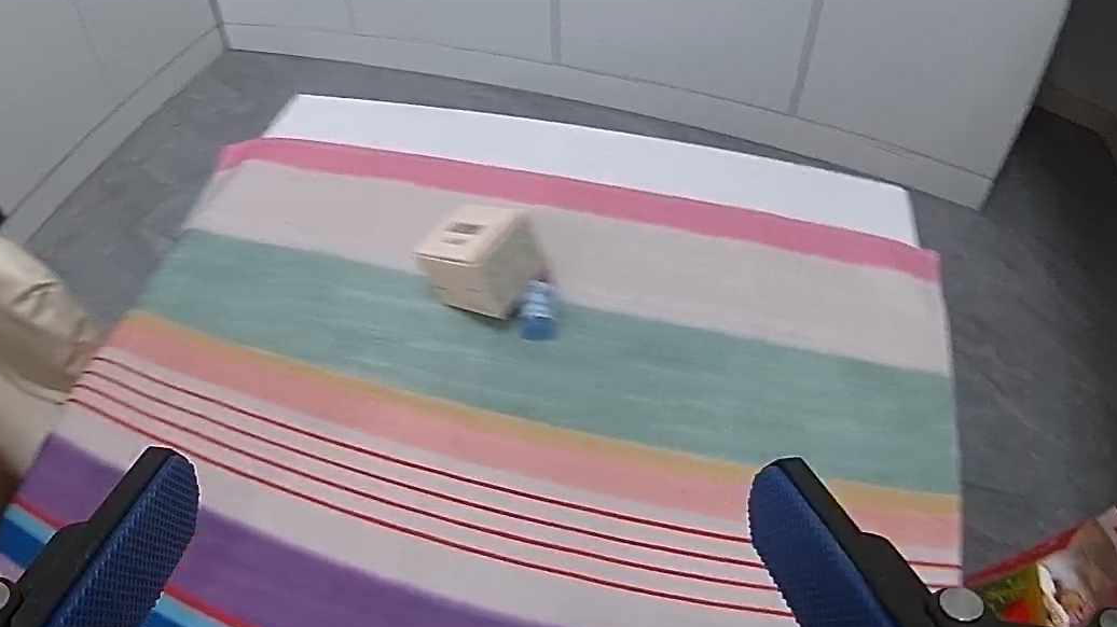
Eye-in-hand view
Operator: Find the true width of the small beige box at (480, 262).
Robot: 6.3 cm
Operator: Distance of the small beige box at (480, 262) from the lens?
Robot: 36.5 cm
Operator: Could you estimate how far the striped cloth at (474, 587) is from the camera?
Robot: 29.9 cm
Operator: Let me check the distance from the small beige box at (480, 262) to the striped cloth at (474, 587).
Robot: 17.3 cm
